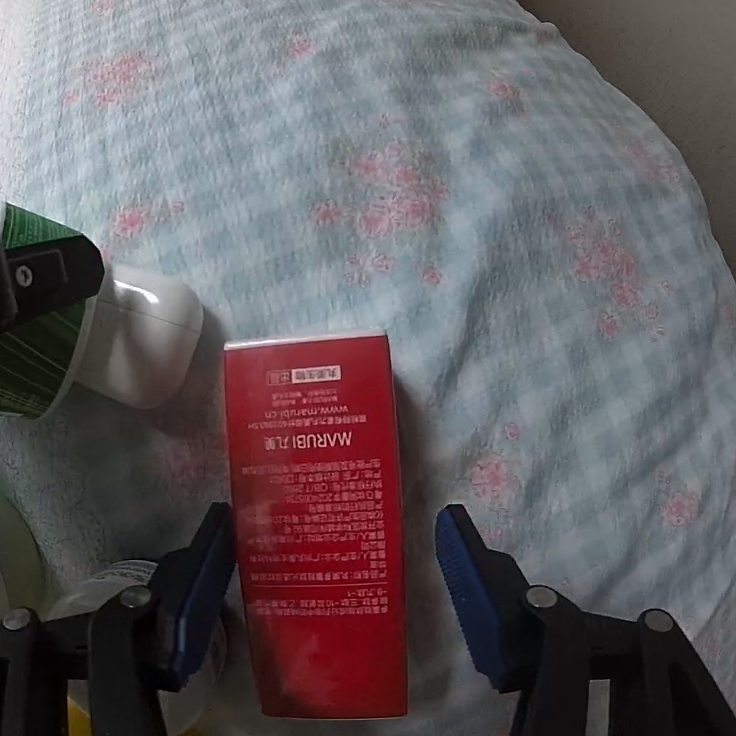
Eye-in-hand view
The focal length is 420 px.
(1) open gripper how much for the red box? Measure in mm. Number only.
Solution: 40
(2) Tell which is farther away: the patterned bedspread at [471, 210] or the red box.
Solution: patterned bedspread
